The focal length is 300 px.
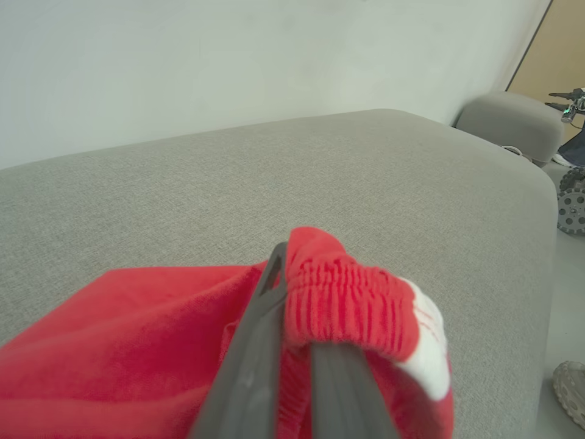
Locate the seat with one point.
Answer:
(222, 183)

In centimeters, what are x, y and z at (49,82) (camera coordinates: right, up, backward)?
(-27.8, 15.7, -35.9)

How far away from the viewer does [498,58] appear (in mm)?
1261

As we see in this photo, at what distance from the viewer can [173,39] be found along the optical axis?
0.42 metres

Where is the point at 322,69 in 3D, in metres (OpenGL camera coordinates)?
(0.062, 0.307, -0.637)

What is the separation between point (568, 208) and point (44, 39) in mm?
1471

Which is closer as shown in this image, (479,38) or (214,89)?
(214,89)

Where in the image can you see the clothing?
(100, 354)

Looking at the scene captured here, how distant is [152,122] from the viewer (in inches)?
18.18

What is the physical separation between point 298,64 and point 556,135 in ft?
4.37

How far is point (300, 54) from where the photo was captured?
1.902 feet

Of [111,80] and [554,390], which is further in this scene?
[554,390]

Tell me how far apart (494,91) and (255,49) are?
1504mm

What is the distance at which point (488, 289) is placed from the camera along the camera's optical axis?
0.831 ft

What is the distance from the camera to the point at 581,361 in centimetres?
61.2

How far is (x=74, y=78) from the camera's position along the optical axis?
0.37 m

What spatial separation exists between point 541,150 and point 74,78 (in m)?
1.68

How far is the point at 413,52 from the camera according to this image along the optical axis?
82.1 centimetres

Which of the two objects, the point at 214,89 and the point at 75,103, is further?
the point at 214,89
